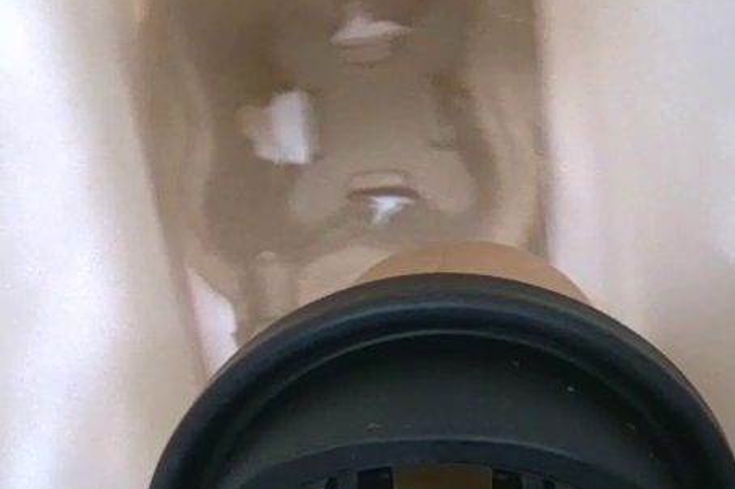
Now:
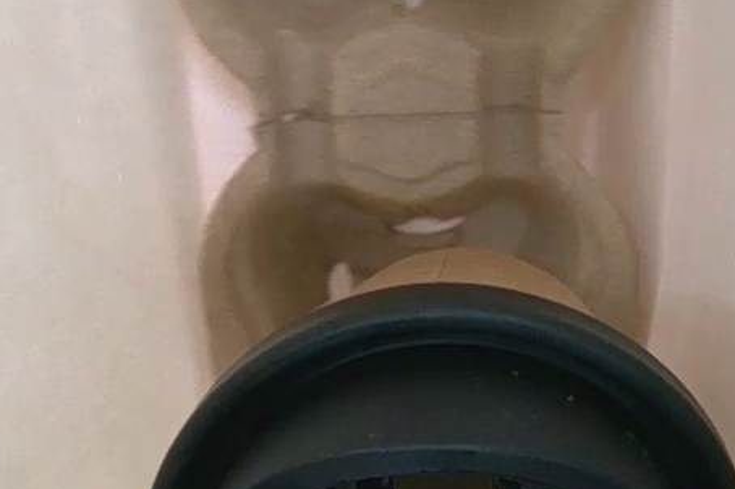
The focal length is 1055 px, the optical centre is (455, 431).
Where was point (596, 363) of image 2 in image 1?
moved
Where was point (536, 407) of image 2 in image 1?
moved
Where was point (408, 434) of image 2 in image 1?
moved
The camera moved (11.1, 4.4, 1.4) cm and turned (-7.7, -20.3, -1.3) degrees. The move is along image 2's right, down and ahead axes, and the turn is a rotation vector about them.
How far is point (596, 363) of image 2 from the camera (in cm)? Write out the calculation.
Same point in image 1: it moved, so can't triangulate
Depth by eye: about 13.4 cm
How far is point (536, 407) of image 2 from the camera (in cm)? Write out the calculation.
Same point in image 1: it moved, so can't triangulate
Depth by eye: about 12.9 cm
